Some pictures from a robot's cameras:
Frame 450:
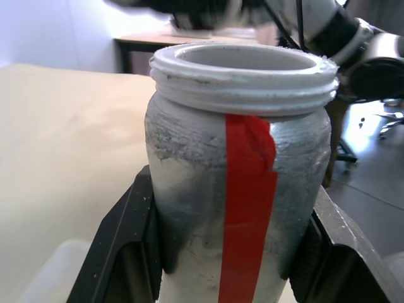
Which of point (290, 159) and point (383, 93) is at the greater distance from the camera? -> point (383, 93)
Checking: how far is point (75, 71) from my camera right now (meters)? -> 0.716
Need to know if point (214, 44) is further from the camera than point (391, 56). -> no
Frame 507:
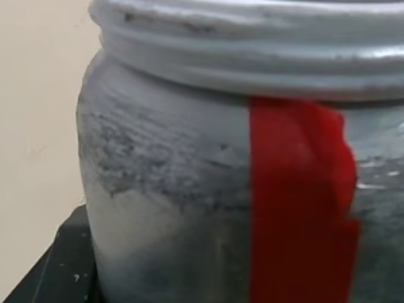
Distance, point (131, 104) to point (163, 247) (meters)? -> 0.016
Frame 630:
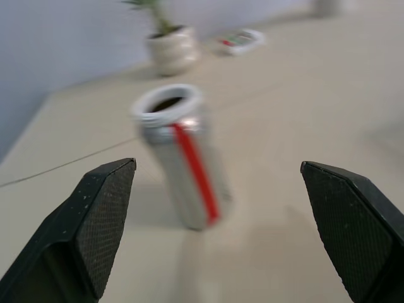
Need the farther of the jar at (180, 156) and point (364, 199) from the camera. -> jar at (180, 156)
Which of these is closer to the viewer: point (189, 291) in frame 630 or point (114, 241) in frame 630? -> point (114, 241) in frame 630
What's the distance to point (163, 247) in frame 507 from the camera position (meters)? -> 0.056
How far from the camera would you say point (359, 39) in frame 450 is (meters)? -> 0.273
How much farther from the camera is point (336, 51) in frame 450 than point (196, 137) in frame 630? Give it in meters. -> 0.130
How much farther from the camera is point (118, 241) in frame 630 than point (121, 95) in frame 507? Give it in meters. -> 0.022
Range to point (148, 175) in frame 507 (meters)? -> 0.056
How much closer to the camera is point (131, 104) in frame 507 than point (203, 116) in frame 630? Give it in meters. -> 0.099
